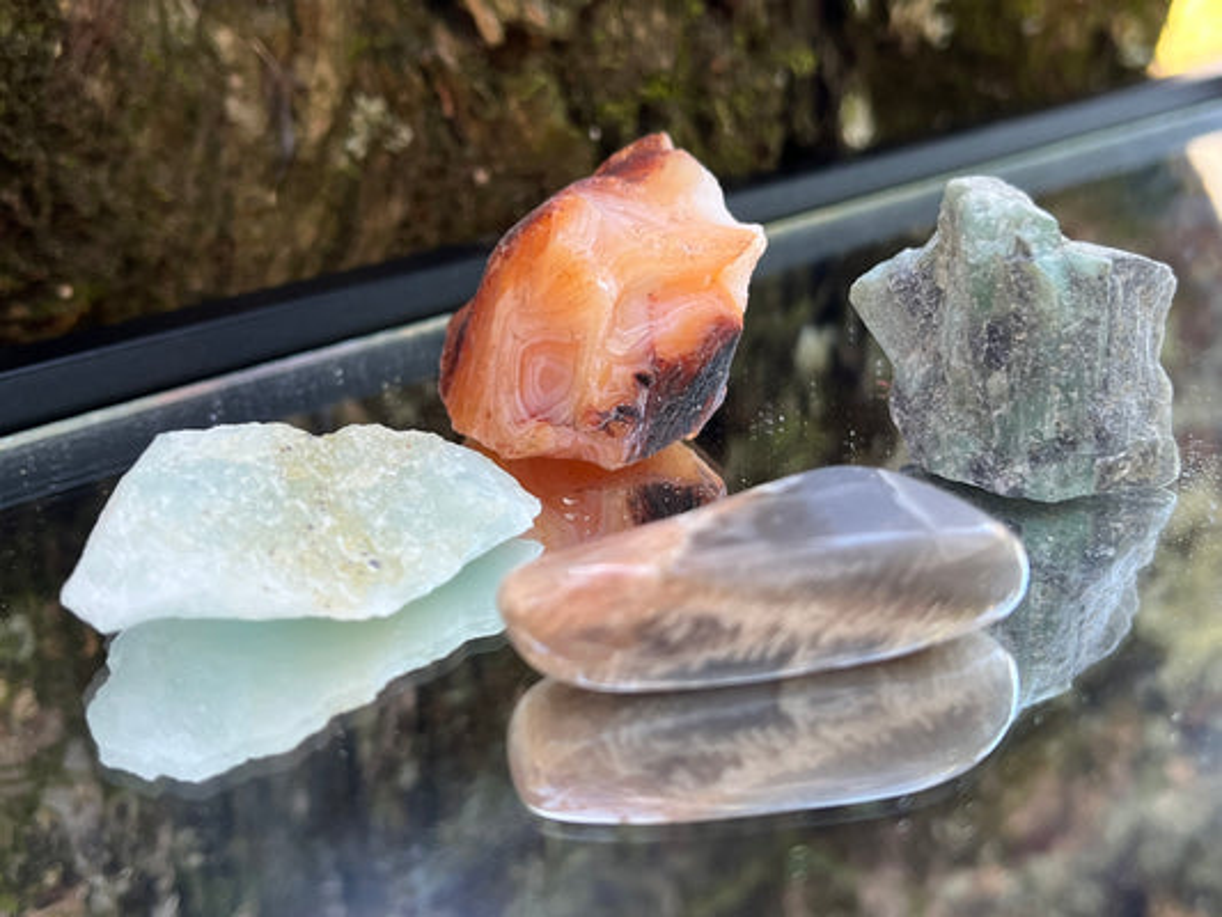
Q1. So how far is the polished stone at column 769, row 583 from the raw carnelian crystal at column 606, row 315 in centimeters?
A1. ~4.4 centimetres

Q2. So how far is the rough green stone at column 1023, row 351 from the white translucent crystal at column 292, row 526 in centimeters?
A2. ~6.7 centimetres

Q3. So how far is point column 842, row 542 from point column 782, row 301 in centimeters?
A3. ~9.3 centimetres

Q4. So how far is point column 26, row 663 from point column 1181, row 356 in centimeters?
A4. ~12.4 centimetres

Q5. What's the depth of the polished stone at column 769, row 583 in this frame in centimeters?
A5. The depth is 17.3 centimetres.

